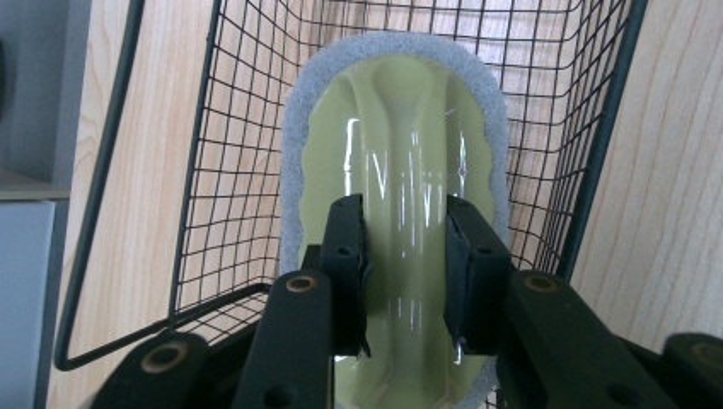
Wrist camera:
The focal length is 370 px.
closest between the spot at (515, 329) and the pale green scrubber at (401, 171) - the spot at (515, 329)
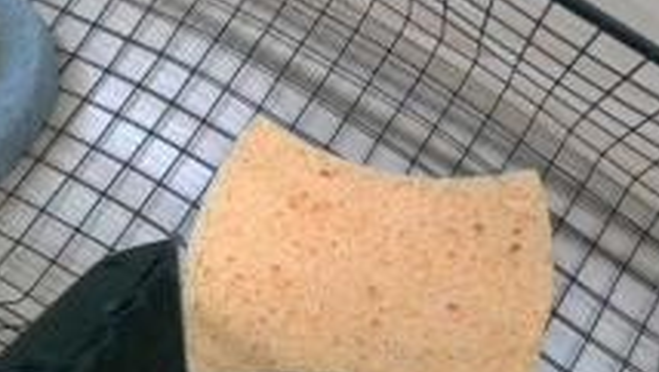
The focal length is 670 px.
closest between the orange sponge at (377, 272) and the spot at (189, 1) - the orange sponge at (377, 272)
